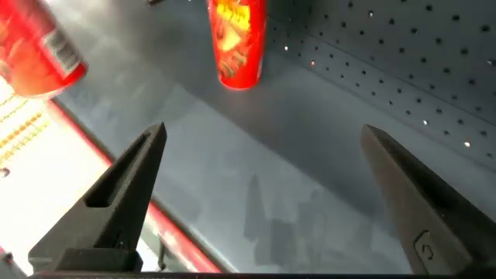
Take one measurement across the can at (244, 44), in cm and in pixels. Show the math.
Real span ≈ 6.5 cm
Edge pixels: (213, 44), (263, 44)
Span in the image = 263 - 213 = 50 px
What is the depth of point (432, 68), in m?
0.299
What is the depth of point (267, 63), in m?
0.424
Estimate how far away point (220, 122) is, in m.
0.358
